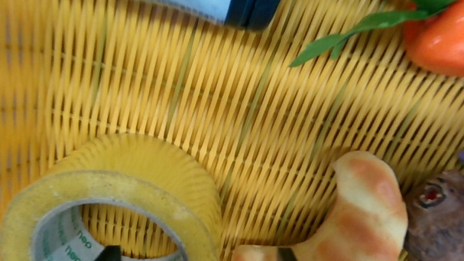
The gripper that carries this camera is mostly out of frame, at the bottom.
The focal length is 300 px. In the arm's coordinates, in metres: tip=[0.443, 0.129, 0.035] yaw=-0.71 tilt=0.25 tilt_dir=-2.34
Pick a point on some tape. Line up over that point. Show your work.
Tape: pixel (108, 239)
Where the gripper would land: (201, 256)
Offset right in the picture ≈ -0.067 m
Offset up in the picture ≈ -0.015 m, after correcting for the viewing angle (in raw pixels, the point is above the landing spot)
Picture right, in the arm's axes = (cos(yaw), sin(yaw)) = (cos(-0.71), sin(-0.71)) = (0.758, -0.652)
Picture up, in the arm's axes = (-sin(yaw), cos(yaw)) = (0.652, 0.758)
Move = offset right × picture right + offset up × picture up = -0.067 × (0.758, -0.652) + (-0.015) × (0.652, 0.758) = (-0.061, 0.032) m
Target = tip + move = (0.443, 0.129) + (-0.061, 0.032) = (0.382, 0.161) m
Length of the move = √((-0.061)² + 0.032²) = 0.069 m
Lined up already (within 0.02 m)? 0.069 ≥ 0.02, so no
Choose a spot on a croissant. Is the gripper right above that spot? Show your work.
Croissant: pixel (342, 232)
Where the gripper would land: (201, 256)
Offset right in the picture ≈ 0.081 m
Offset up in the picture ≈ 0.007 m
Picture right, in the arm's axes = (cos(yaw), sin(yaw)) = (cos(-0.71), sin(-0.71)) = (0.758, -0.652)
Picture up, in the arm's axes = (-sin(yaw), cos(yaw)) = (0.652, 0.758)
Move = offset right × picture right + offset up × picture up = 0.081 × (0.758, -0.652) + 0.007 × (0.652, 0.758) = (0.066, -0.048) m
Target = tip + move = (0.443, 0.129) + (0.066, -0.048) = (0.509, 0.081) m
Length of the move = √(0.066² + (-0.048)²) = 0.082 m
Lined up (within 0.02 m)? 0.082 ≥ 0.02, so no
